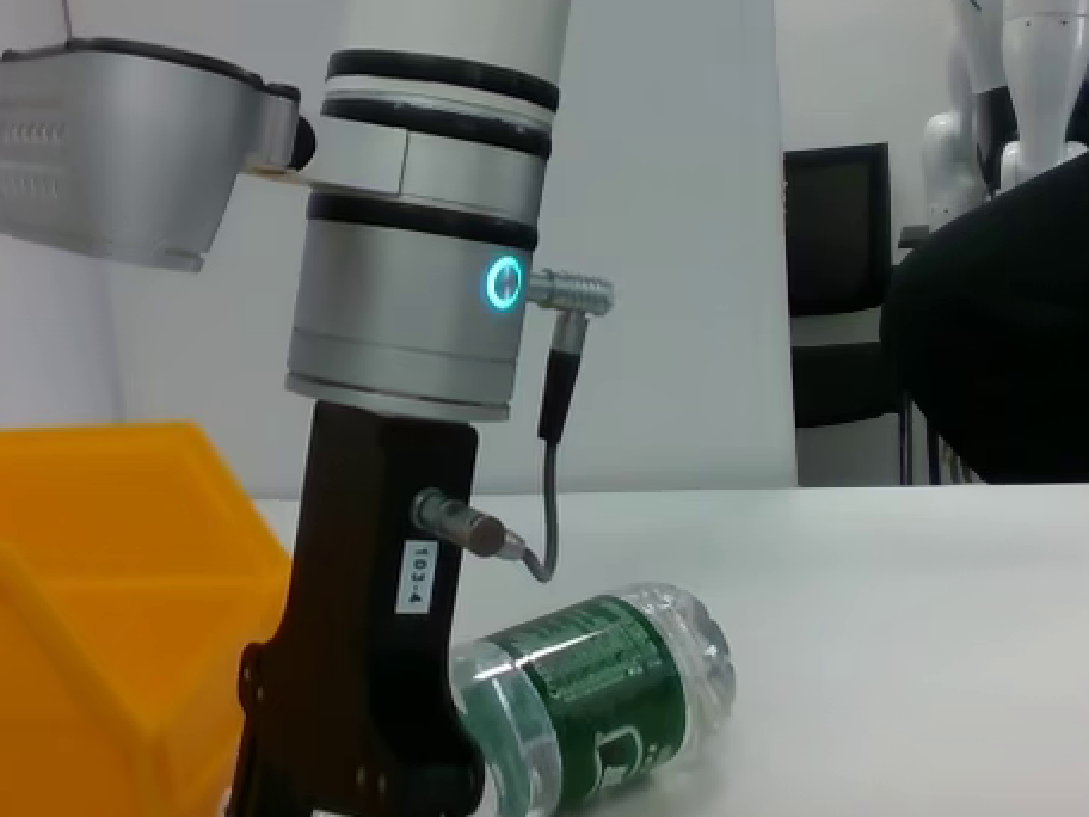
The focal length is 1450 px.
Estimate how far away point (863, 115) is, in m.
2.709
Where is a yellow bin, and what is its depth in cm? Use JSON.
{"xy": [96, 713], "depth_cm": 42.4}
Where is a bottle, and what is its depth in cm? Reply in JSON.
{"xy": [605, 691], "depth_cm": 46.0}
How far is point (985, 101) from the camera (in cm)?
194.8
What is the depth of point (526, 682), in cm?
44.9
